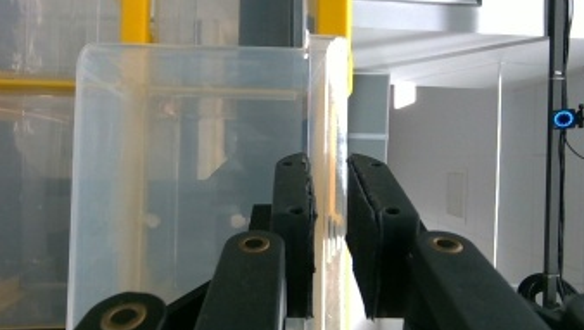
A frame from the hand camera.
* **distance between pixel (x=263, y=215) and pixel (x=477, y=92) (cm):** 232
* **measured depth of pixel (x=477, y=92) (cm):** 211
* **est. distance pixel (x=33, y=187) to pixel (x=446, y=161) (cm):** 242
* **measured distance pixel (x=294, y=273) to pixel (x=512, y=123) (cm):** 219
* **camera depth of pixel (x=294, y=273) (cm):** 8
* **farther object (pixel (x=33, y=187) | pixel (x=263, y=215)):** pixel (x=33, y=187)
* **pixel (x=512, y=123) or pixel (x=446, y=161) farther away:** pixel (x=446, y=161)
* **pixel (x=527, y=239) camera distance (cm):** 189
